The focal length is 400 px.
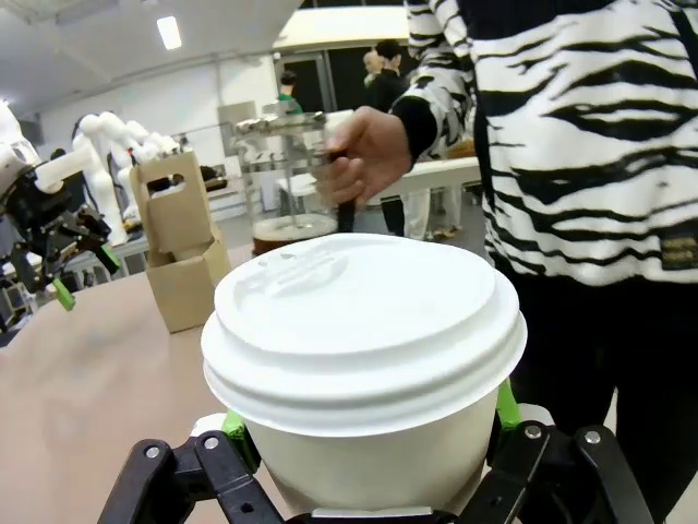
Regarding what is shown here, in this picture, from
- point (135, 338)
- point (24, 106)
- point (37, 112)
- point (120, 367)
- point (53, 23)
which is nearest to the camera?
point (120, 367)

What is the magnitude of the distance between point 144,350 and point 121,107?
20.801 feet

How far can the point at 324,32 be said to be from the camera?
225.72 inches

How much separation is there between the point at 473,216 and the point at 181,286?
3996 mm

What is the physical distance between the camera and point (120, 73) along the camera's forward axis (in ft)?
15.30

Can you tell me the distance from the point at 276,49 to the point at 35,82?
3793 millimetres

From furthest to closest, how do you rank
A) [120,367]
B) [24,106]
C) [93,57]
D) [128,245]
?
[24,106]
[93,57]
[128,245]
[120,367]

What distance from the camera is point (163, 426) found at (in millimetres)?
318

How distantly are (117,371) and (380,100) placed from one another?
279.4 centimetres

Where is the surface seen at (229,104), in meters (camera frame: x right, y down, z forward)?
(-1.906, -2.635, 5.762)

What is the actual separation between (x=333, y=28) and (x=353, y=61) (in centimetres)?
72.1

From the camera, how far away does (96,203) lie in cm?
180.4

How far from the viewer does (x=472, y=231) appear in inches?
144.32

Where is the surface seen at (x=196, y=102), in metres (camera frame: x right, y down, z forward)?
(-2.402, -2.643, 5.567)

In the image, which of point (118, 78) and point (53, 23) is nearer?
point (53, 23)

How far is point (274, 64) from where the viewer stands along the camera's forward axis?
5.84 metres

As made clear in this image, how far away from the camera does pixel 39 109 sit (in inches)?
180.31

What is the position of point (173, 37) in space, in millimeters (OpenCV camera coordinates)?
(-2075, -2745, 3812)

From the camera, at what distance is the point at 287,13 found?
13.104 ft

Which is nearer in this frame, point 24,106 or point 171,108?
point 24,106

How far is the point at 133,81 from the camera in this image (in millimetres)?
5112

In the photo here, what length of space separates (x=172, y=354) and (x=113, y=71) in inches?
226.89

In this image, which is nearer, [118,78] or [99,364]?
[99,364]
